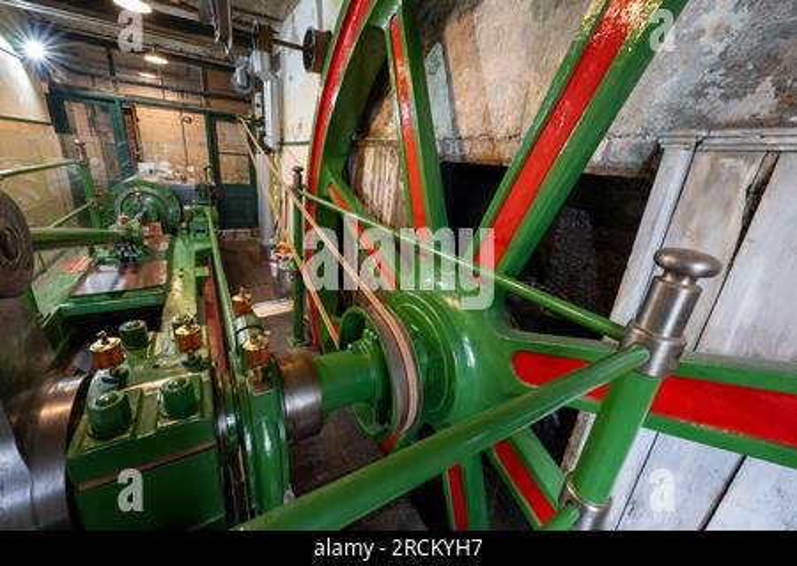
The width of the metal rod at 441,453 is 4.7 cm.
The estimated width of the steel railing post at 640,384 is 5.6 cm.
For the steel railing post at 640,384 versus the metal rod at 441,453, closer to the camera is the metal rod.
